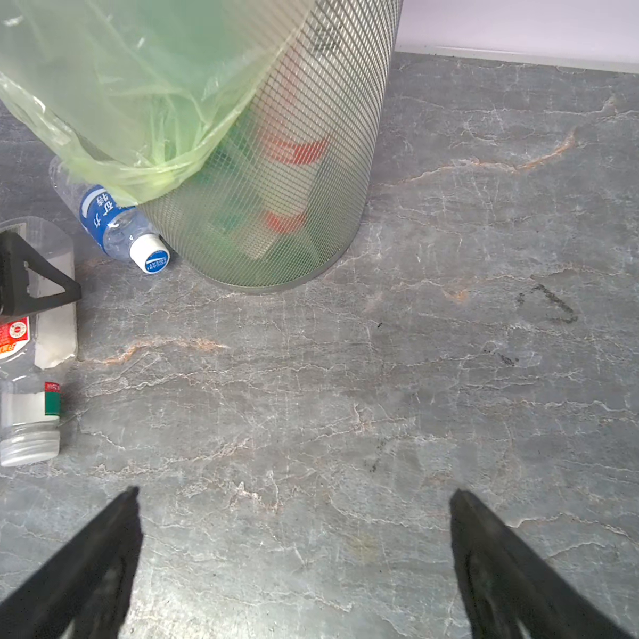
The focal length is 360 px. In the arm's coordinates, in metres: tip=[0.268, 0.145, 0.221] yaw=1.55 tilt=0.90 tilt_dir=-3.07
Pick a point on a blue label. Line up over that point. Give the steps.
Blue label: pixel (98, 209)
Where the gripper would land: (330, 498)
Error right in the picture ~ -0.206 m
Error up in the picture ~ 0.227 m
Picture right, in the arm's axes = (cos(yaw), sin(yaw)) = (cos(1.55), sin(1.55)) = (0.021, 1.000)
Picture up, in the arm's axes = (-sin(yaw), cos(yaw)) = (-1.000, 0.021)
Move = error right * picture right + error up * picture up = -0.206 * (0.021, 1.000) + 0.227 * (-1.000, 0.021) = (-0.231, -0.201) m
Goal = tip + move = (0.268, 0.145) + (-0.231, -0.201) = (0.037, -0.056) m
Length of the move = sqrt((-0.231)**2 + (-0.201)**2) = 0.306 m
Already lined up (within 0.02 m)? 0.306 >= 0.02, so no
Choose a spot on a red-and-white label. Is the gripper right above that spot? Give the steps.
Red-and-white label: pixel (6, 338)
Where the gripper would land: (330, 498)
Error right in the picture ~ -0.253 m
Error up in the picture ~ 0.108 m
Picture right, in the arm's axes = (cos(yaw), sin(yaw)) = (cos(1.55), sin(1.55)) = (0.021, 1.000)
Picture up, in the arm's axes = (-sin(yaw), cos(yaw)) = (-1.000, 0.021)
Move = error right * picture right + error up * picture up = -0.253 * (0.021, 1.000) + 0.108 * (-1.000, 0.021) = (-0.113, -0.251) m
Goal = tip + move = (0.268, 0.145) + (-0.113, -0.251) = (0.155, -0.106) m
Length of the move = sqrt((-0.113)**2 + (-0.251)**2) = 0.275 m
Lined up (within 0.02 m)? 0.275 >= 0.02, so no
